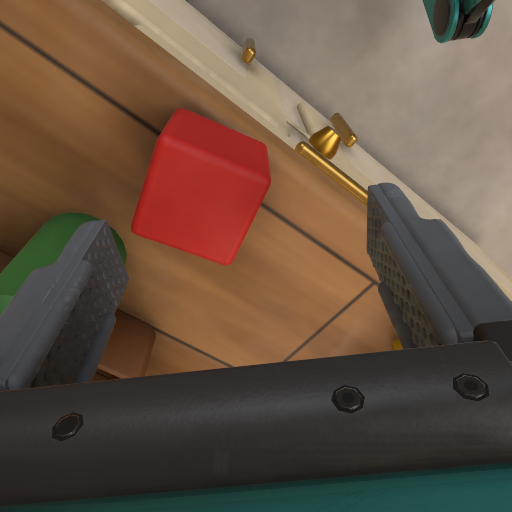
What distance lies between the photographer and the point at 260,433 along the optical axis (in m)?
0.057

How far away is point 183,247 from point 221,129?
0.197 ft

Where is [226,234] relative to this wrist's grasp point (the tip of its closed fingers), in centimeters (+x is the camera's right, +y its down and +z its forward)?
(-0.7, -0.2, 2.8)

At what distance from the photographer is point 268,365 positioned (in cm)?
6.7

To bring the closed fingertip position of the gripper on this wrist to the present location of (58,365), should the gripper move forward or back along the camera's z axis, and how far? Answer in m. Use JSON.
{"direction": "back", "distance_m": 0.048}

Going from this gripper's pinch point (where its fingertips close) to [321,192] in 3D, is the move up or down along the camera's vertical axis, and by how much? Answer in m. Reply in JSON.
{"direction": "up", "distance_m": 0.028}

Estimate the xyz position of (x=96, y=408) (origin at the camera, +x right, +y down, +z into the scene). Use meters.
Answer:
(-0.026, 0.024, 0.064)

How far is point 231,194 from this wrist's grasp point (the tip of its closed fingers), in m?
0.025

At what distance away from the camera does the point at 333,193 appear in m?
0.229

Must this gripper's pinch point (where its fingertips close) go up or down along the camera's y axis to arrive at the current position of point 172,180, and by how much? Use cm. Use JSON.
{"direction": "up", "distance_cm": 2.3}

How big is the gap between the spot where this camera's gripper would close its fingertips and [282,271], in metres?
0.105

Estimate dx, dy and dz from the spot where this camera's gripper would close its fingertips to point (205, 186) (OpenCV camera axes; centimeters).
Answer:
(-1.5, -2.1, 1.5)

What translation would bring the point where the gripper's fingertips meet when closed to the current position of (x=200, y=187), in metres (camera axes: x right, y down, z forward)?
(-0.017, -0.021, 0.015)

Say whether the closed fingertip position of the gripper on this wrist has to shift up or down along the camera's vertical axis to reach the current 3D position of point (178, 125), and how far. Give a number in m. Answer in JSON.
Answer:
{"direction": "up", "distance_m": 0.048}

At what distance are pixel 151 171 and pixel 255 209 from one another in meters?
0.046

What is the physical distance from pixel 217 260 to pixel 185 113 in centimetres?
7.1

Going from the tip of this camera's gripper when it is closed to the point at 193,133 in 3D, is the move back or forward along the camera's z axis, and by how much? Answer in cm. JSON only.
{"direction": "forward", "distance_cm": 1.9}

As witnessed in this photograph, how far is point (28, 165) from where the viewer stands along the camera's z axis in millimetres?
214

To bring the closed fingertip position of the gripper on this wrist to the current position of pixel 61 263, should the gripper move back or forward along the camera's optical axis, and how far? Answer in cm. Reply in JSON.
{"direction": "back", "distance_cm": 3.0}

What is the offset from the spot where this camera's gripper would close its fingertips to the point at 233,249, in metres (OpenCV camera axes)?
(-0.004, 0.005, 0.033)
